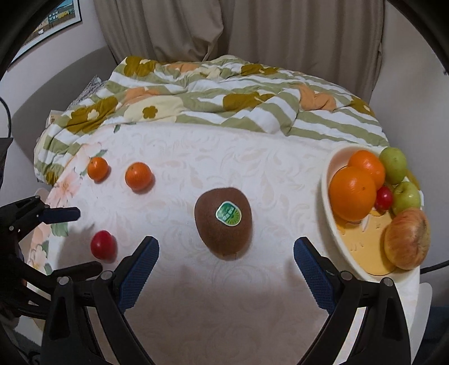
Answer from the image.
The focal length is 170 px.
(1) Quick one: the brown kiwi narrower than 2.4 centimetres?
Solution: no
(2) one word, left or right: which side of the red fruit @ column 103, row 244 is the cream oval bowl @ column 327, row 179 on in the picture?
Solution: right
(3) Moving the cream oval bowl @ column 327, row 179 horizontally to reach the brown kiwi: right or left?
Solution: left
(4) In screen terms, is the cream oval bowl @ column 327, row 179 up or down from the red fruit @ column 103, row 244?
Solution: up
